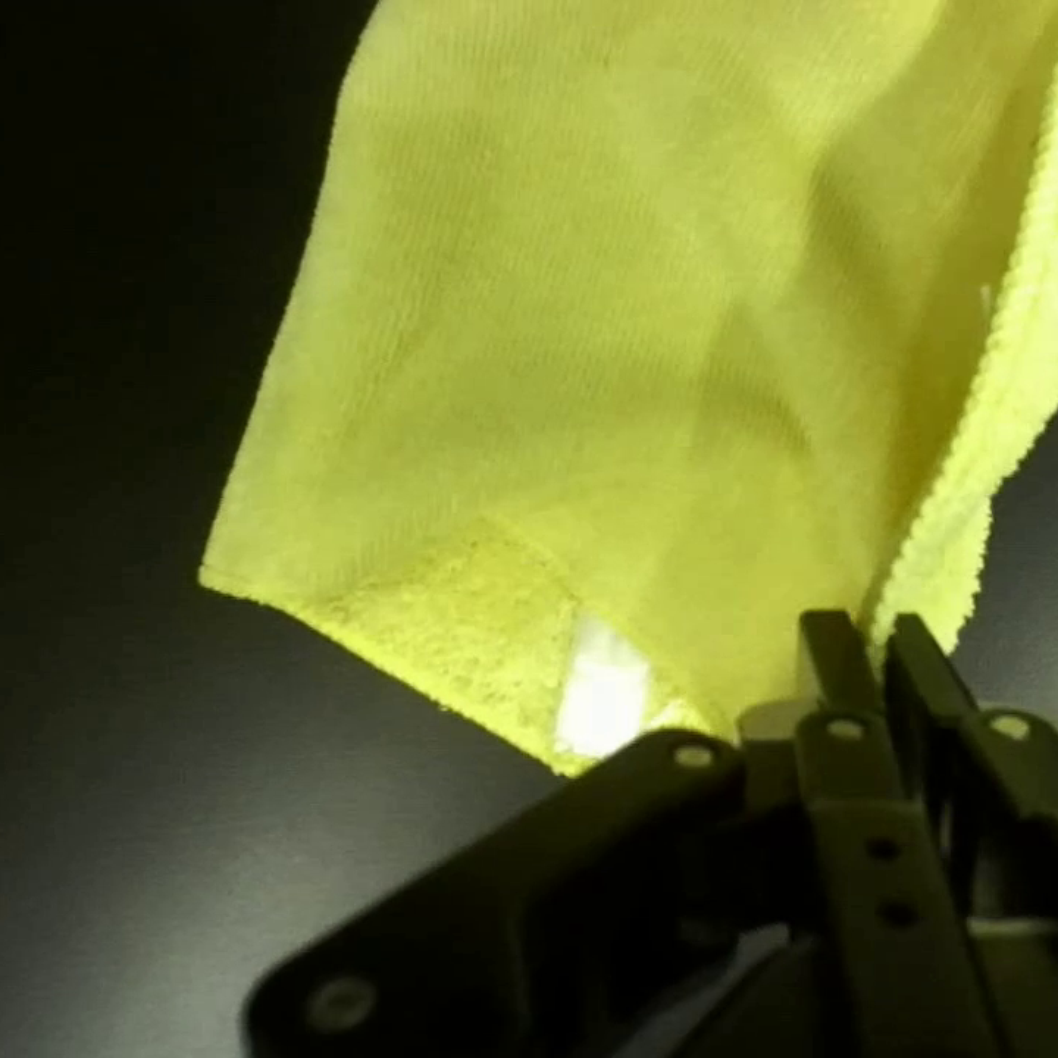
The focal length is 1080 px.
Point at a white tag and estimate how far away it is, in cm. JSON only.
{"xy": [604, 688], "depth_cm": 23.4}
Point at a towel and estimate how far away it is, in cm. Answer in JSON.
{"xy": [604, 337], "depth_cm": 21.8}
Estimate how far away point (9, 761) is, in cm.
26.4
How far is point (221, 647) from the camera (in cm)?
25.5
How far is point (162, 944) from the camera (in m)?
0.268
